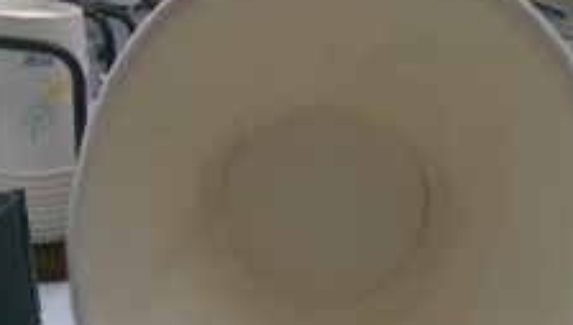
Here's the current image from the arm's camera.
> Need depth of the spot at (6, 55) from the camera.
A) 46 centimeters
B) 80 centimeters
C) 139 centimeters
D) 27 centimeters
D
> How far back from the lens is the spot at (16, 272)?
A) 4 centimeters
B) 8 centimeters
B
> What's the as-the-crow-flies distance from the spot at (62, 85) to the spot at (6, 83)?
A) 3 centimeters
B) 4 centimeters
A
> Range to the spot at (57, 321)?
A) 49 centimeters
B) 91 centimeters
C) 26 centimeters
C
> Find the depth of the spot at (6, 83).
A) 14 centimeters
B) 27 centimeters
B
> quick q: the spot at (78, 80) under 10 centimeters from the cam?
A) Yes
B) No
B
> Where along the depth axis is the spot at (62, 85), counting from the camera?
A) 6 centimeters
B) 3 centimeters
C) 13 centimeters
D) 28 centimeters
D
